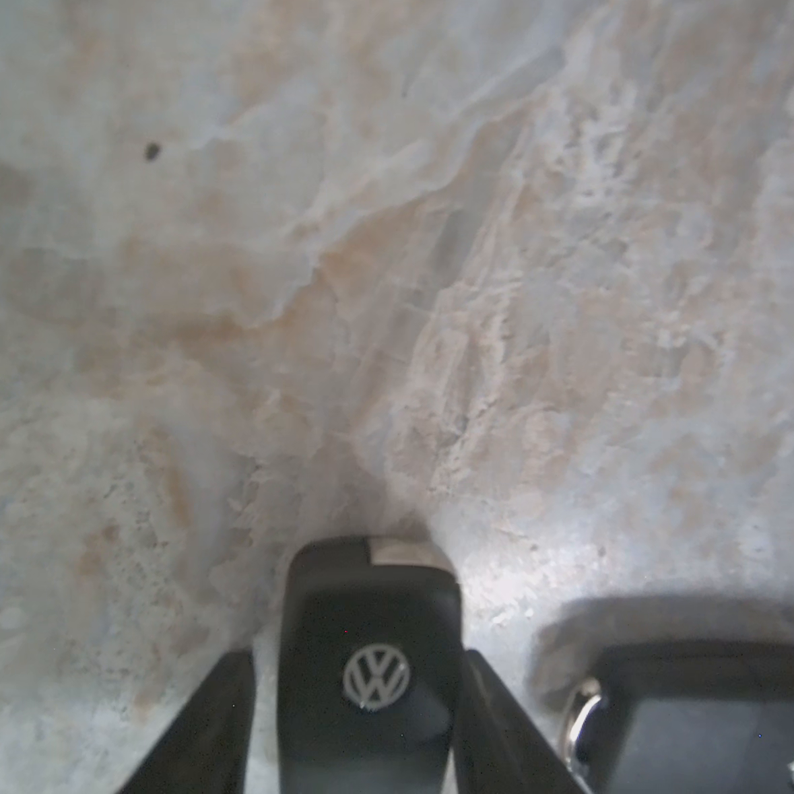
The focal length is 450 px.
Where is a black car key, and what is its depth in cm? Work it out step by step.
Pixel: (369, 660)
Edges: (279, 666), (460, 666)
Size in the image = 460 − 279 = 181 px
True size ≈ 3.1 cm
Depth = focal length × true size ÷ size in the image = 450 × 3.1 ÷ 181 = 7.7 cm
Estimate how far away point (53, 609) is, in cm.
8.6
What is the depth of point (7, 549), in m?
0.082
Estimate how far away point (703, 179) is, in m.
0.079
